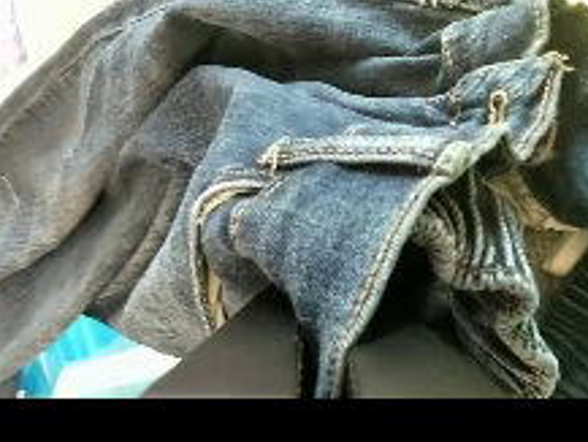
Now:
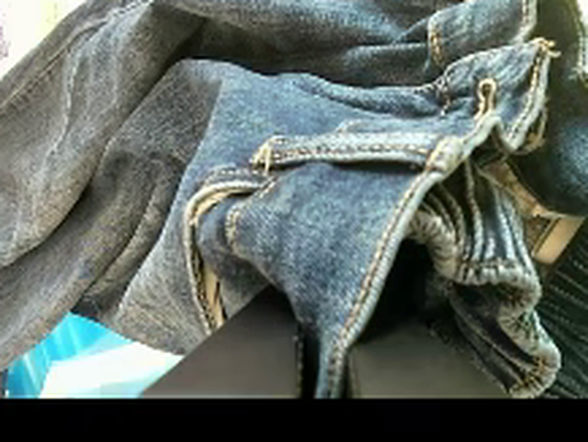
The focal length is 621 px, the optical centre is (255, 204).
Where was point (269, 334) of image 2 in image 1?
on the gripper
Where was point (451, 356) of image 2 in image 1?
on the gripper
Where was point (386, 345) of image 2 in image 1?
on the gripper
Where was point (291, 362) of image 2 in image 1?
on the gripper
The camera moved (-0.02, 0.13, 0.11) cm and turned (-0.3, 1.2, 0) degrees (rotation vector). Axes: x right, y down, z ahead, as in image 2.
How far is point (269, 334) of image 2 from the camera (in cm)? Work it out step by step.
In image 1: it moves with the camera, so can't triangulate
Depth ≈ 11.9 cm
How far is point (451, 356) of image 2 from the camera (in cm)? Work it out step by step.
In image 1: it moves with the camera, so can't triangulate
Depth ≈ 11.1 cm
